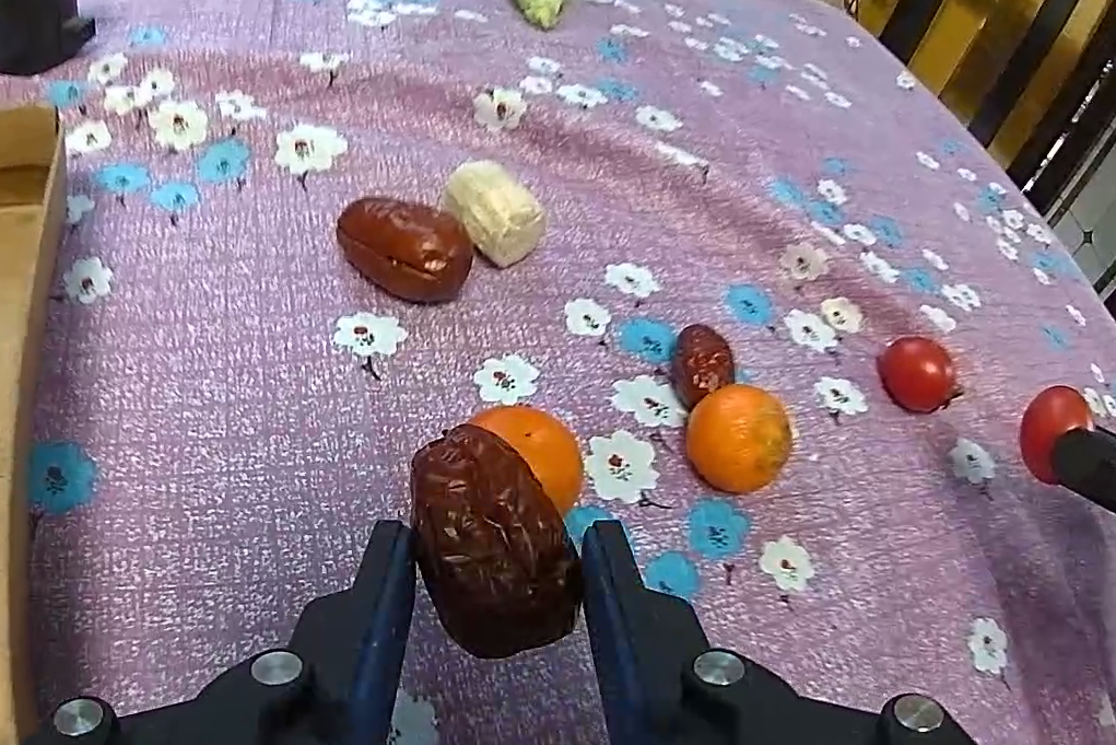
Tell me how far it is between the small date at 705,361 and the cloth-covered desk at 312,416.
a) 7.1 cm
b) 12.2 cm
Answer: b)
whats closer to the camera the small date at 705,361 or the wrinkled dark date at 494,553
a) the small date
b) the wrinkled dark date
Answer: b)
How far is the pale block at 494,213 located from the large date at 404,249?
a) 3.7 cm
b) 5.3 cm
Answer: a)
